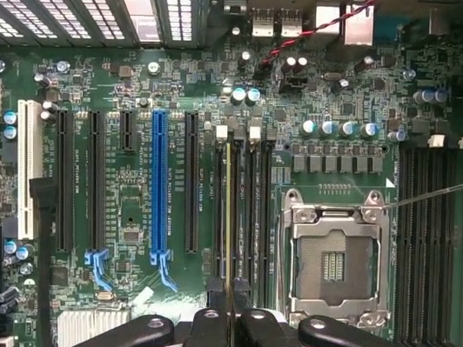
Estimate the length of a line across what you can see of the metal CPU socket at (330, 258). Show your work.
Actual size ≈ 7.1 cm
Edges: (285, 258), (389, 258)
Apparent size = 389 − 285 = 104 px
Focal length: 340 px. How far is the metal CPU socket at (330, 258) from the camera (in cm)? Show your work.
Distance from the camera = focal length × actual size ÷ apparent size = 340 × 7.1 ÷ 104 = 23.2 cm
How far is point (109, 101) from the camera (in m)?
0.22
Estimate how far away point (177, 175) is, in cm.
22.6
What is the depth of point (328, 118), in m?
0.23
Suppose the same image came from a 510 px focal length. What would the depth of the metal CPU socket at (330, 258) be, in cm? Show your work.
Distance from the camera = focal length × actual size ÷ apparent size = 510 × 7.1 ÷ 104 = 34.8 cm
